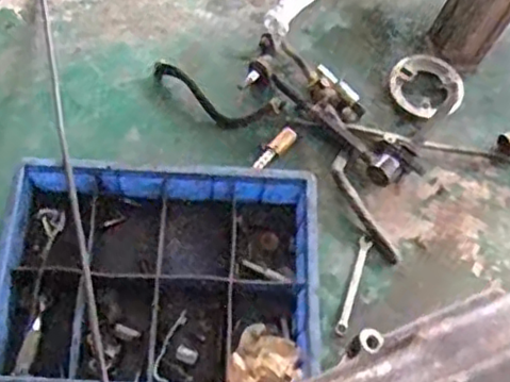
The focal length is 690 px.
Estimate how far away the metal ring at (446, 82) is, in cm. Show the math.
Opposite edges: (387, 86), (464, 86)
Real size parallel to the image plane ≈ 12.8 cm
Apparent size = 464 - 387 = 77 px
Depth = focal length * real size / apparent size = 690 * 12.8 / 77 = 114.7 cm
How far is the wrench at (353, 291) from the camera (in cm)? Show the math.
Opposite edges: (366, 235), (339, 337)
Real size parallel to the image plane ≈ 16.1 cm
Apparent size = sqrt((366 - 339)^2 + (337 - 235)^2) = 106 px
Depth = focal length * real size / apparent size = 690 * 16.1 / 106 = 104.8 cm
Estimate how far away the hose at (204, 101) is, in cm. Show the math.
Opposite edges: (153, 71), (279, 113)
Real size parallel to the image plane ≈ 22.4 cm
Apparent size = sqrt((279 - 153)^2 + (113 - 71)^2) = 133 px
Depth = focal length * real size / apparent size = 690 * 22.4 / 133 = 116.2 cm
